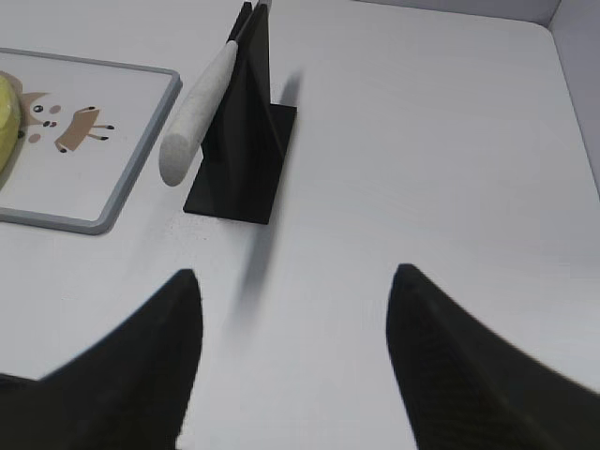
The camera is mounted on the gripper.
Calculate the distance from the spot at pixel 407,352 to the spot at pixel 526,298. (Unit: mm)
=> Approximately 315 mm.
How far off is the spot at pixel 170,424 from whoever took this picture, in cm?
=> Approximately 9.5 cm.
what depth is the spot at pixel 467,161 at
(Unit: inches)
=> Approximately 18.2 in.
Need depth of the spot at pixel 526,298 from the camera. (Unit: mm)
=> Approximately 375 mm.
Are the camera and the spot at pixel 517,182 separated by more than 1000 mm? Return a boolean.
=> False
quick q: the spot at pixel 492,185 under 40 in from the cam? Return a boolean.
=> True
